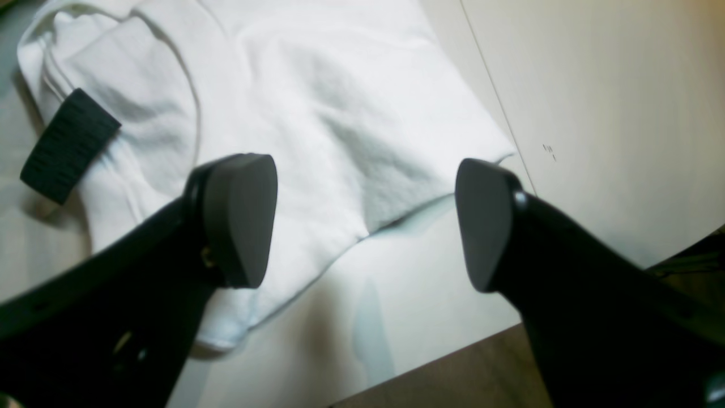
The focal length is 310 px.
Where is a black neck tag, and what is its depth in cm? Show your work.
Position in the image: (67, 144)
Opposite edges: (35, 190), (99, 105)
Apparent size = √((99 − 35)² + (190 − 105)²) = 106 px
Real size ≈ 4.5 cm
Depth = focal length × real size / apparent size = 310 × 4.5 / 106 = 13.2 cm
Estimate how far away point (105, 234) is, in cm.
14.4
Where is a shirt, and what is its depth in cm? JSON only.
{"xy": [317, 113], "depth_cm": 18.6}
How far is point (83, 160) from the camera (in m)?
0.136
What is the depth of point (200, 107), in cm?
15.5
